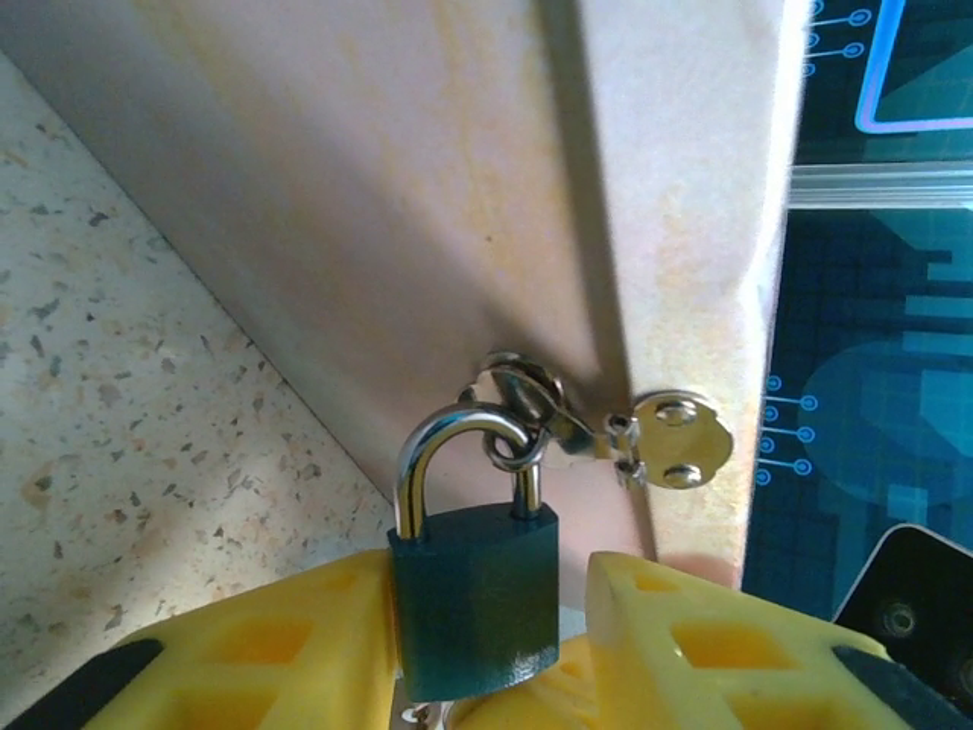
Right now, the silvery hasp located at <669, 438> is 0.038 m from the gripper tips.
The range from the camera to the padlock located at <472, 593> is 0.084 m.
